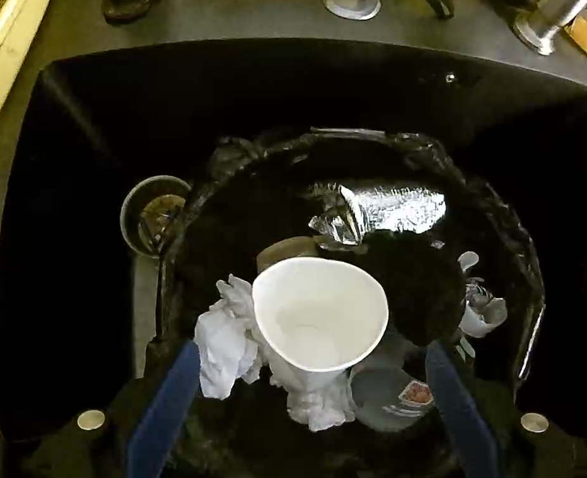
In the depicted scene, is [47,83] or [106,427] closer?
[106,427]

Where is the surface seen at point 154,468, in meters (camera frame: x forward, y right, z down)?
(0.073, -0.032, 0.051)

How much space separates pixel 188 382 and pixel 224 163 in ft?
0.535

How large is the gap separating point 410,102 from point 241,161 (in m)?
0.125

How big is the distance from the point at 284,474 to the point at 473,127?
11.27 inches

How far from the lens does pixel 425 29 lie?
0.688 ft

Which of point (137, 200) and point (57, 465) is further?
point (137, 200)

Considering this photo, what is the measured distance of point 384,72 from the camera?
22.7 cm

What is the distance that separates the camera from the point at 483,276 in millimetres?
247

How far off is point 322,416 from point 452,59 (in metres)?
0.266

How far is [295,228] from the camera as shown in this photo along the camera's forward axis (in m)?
0.320

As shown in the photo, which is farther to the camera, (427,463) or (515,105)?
(515,105)

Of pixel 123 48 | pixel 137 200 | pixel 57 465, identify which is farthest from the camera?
pixel 137 200

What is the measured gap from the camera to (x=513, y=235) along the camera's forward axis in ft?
0.751

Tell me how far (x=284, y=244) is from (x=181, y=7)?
0.193 meters

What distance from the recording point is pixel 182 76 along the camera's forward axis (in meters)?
0.225

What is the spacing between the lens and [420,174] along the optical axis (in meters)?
0.251

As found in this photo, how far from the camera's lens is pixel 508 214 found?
230 millimetres

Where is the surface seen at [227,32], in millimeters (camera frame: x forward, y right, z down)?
(201, -40, -119)

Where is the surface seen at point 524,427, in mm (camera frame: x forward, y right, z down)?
(66, 49, 41)

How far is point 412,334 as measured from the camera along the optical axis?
0.235m

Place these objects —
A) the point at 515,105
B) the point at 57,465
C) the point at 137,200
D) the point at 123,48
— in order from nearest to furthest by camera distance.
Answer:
the point at 57,465
the point at 123,48
the point at 515,105
the point at 137,200

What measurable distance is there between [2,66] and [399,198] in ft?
0.891
